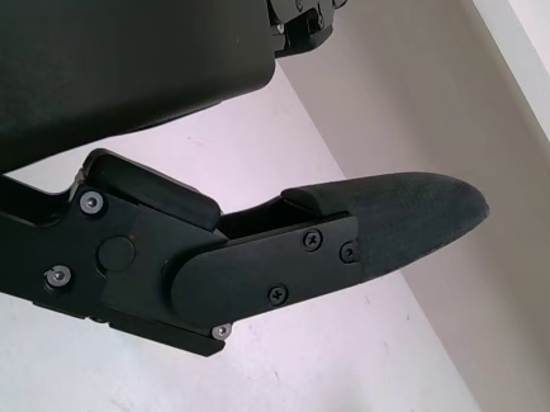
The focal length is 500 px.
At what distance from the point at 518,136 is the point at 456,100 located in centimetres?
7.7

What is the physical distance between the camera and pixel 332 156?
0.65m

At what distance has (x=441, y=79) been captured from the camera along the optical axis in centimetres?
57.8

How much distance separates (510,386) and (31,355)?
654 millimetres

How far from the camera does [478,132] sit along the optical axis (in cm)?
58.6

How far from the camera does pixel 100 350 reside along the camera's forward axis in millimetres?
210

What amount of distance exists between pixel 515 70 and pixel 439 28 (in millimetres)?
92

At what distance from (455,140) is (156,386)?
0.48 m

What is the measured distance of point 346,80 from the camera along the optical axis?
2.007ft

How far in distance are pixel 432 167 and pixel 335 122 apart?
0.13 m

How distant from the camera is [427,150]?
0.61 meters

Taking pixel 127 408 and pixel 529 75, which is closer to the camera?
pixel 127 408

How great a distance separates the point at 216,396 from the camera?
0.26 m

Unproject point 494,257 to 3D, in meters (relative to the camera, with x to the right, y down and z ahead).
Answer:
(0.265, 0.063, 0.628)

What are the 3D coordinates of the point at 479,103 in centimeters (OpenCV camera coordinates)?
(22.9, -11.6, 57.5)

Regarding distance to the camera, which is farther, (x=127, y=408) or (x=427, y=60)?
(x=427, y=60)

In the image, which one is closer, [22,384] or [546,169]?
[22,384]

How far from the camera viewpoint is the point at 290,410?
0.31 metres

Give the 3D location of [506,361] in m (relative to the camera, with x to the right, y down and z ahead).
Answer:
(0.294, 0.199, 0.665)

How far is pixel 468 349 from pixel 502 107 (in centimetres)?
31.2

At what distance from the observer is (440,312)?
0.66 meters
